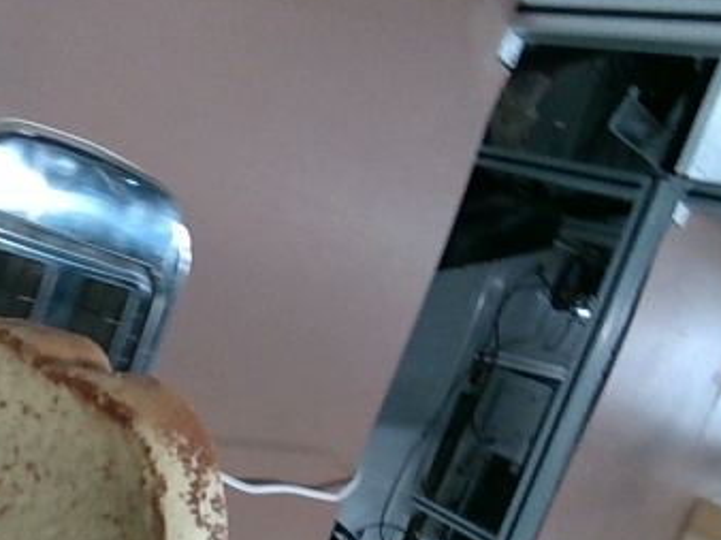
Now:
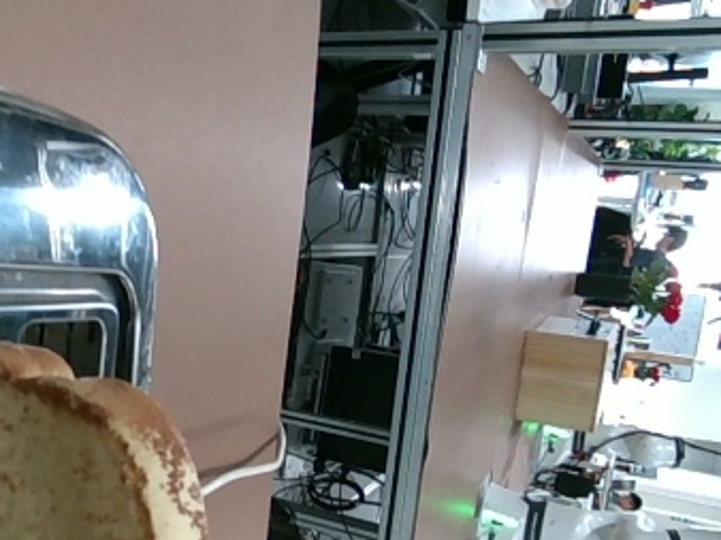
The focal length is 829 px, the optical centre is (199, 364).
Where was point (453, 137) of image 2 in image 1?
[631, 277]
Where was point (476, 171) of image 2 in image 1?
[652, 316]
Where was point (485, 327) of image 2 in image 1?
[638, 474]
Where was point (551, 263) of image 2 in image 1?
out of view
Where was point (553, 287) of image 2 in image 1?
out of view
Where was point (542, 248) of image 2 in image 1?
out of view
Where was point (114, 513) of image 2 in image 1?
moved
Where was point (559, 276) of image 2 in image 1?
out of view
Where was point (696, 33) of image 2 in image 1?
out of view
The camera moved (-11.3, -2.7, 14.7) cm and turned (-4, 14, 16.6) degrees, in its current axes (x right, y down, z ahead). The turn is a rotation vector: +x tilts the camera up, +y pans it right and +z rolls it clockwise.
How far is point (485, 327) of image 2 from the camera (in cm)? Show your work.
In image 1: (638, 474)
Lens distortion: small
With the camera's turn undone = (638, 474) rotated by (4, -14, -16.6) degrees = (410, 319)
Disparity in x = 410 - 485 = -75 px
Pixels from centre = 410 - 199 = 211 px
Depth = (focal length * move right - pixels from centre * move ahead) / disparity = (829 * (-11.3) - 211 * 14.7) / (-75) = (-9367.7 - 3101.7) / (-75) = -12469.4 / (-75) = 166.3 cm
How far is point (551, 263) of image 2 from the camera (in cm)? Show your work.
In image 1: out of view, so can't triangulate
Depth by eye: about 228.1 cm
